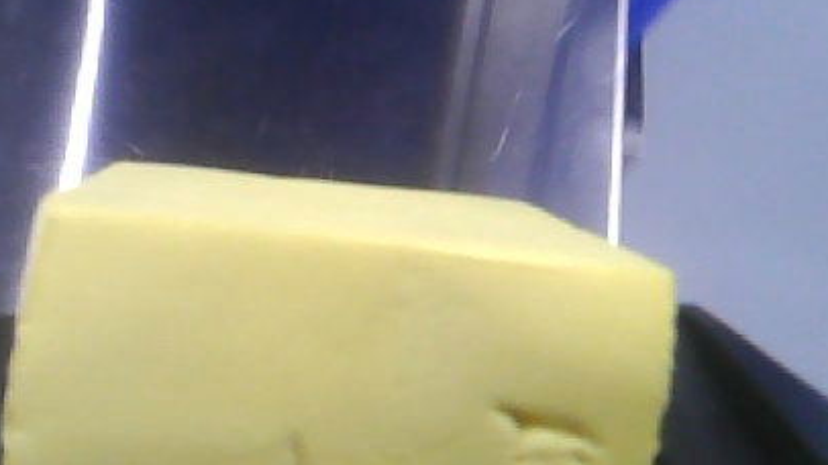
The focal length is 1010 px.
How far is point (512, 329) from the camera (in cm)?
8.1
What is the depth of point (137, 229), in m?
0.081
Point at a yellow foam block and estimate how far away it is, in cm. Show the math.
Pixel: (308, 404)
Endpoints: (9, 390), (656, 440)
Size in the image = sqrt((656 - 9)^2 + (440 - 390)^2) = 649 px
True size: about 5.3 cm
Distance from the camera = focal length * true size / size in the image = 1010 * 5.3 / 649 = 8.2 cm
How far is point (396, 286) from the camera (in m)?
0.080
